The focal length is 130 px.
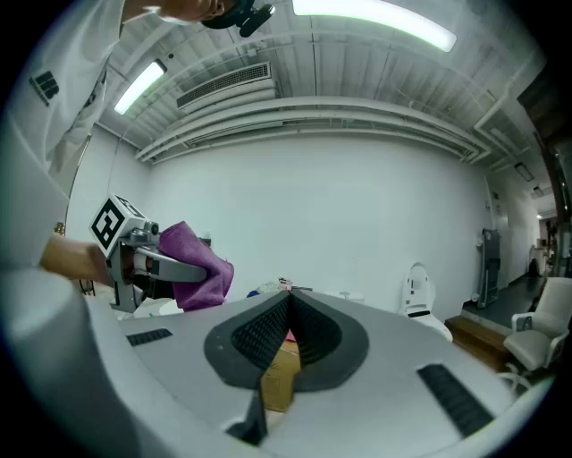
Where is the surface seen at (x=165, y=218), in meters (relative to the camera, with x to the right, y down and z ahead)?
(-2.202, -0.115, 1.916)

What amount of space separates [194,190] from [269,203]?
134.0 cm

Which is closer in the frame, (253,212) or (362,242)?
(362,242)

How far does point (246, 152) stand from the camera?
1.783 metres

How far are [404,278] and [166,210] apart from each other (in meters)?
3.714

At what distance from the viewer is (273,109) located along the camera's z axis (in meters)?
1.343

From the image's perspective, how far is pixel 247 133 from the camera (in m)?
1.738

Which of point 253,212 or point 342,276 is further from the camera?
point 253,212

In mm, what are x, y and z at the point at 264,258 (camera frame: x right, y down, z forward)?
(-283, 381, 1516)

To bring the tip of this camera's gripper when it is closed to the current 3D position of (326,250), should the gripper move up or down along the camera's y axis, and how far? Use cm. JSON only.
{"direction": "down", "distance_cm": 22.6}

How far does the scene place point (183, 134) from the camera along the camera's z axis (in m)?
1.638

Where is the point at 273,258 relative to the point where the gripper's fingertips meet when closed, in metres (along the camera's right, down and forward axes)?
(-0.160, 0.322, 1.391)

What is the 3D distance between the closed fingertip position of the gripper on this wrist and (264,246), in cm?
147.0

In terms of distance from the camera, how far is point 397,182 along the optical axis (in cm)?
136.6

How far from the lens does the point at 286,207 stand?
1556 mm

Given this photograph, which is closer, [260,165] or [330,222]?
[330,222]

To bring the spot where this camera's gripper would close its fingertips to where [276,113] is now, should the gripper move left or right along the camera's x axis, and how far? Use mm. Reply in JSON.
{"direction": "left", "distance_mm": 135}

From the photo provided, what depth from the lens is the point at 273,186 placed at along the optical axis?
1624 mm

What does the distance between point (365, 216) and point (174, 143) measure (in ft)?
10.402

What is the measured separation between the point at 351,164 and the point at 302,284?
60.97 inches

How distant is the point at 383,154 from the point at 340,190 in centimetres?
85.6

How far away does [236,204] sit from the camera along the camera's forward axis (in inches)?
66.11

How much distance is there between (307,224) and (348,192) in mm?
596

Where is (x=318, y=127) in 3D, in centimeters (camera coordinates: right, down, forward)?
(40.8, -132.8, 157.2)

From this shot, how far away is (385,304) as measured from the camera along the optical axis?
1196mm
